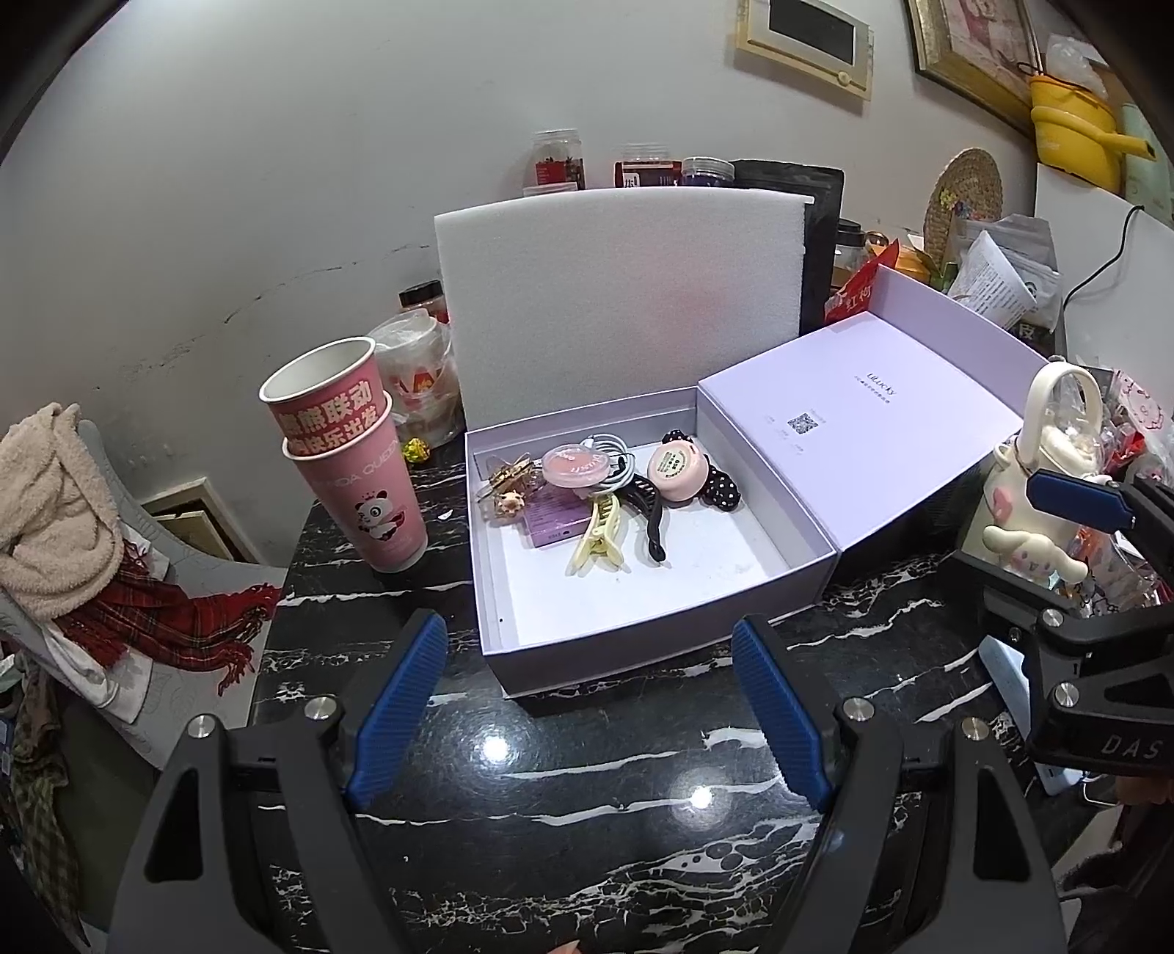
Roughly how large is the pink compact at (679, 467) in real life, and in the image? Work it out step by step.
Actual span ≈ 4.6 cm
Endpoints: (657, 490), (697, 450)
Apparent span = √((697 - 657)² + (490 - 450)²) = 57 px
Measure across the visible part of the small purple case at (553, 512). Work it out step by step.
Actual span ≈ 5.4 cm
Endpoints: (524, 521), (589, 502)
Apparent span = √((589 - 524)² + (521 - 502)²) = 68 px
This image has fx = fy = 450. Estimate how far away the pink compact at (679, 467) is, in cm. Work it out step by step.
Distance from the camera = focal length · actual span / apparent span = 450 · 4.6 / 57 = 36.3 cm
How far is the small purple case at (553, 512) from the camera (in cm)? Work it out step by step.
Distance from the camera = focal length · actual span / apparent span = 450 · 5.4 / 68 = 35.7 cm
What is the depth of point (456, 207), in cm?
47.9
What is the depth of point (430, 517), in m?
0.391
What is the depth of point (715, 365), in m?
0.410
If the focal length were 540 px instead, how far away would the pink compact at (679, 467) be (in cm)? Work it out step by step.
Distance from the camera = focal length · actual span / apparent span = 540 · 4.6 / 57 = 43.6 cm
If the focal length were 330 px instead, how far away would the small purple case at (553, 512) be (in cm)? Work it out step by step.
Distance from the camera = focal length · actual span / apparent span = 330 · 5.4 / 68 = 26.2 cm
